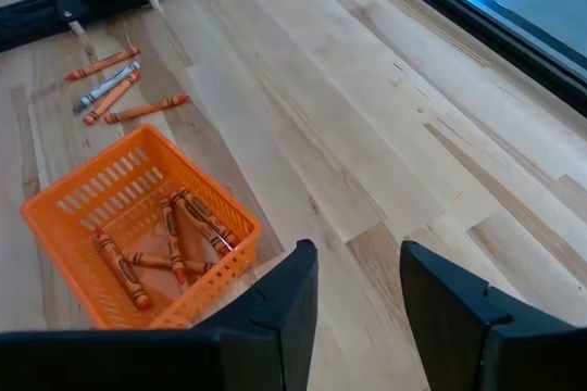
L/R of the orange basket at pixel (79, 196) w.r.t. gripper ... left
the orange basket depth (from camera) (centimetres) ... 28.0
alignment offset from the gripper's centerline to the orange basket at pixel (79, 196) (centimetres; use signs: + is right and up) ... (-21.3, -4.3)
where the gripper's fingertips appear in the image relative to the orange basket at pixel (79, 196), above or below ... below
